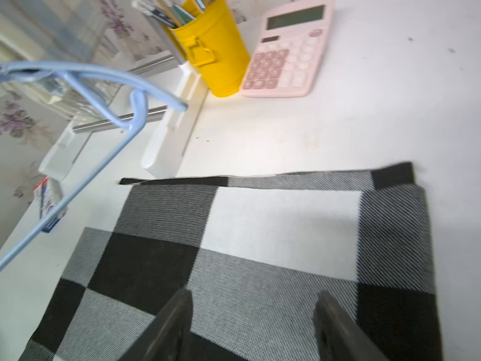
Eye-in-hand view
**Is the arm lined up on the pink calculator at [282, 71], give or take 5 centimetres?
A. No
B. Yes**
A. No

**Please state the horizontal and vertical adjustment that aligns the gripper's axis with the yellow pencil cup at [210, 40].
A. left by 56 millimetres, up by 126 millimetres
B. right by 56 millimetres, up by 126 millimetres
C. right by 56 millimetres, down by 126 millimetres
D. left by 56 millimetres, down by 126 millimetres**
A. left by 56 millimetres, up by 126 millimetres

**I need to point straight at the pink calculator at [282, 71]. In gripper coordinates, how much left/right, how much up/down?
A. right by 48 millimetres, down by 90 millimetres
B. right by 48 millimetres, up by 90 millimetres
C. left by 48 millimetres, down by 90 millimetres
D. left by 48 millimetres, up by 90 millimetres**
B. right by 48 millimetres, up by 90 millimetres

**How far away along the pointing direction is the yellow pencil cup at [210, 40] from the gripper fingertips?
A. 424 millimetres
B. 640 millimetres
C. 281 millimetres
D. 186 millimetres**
C. 281 millimetres

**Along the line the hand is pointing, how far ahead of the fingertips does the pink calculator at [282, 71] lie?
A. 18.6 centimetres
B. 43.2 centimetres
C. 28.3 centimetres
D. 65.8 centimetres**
C. 28.3 centimetres

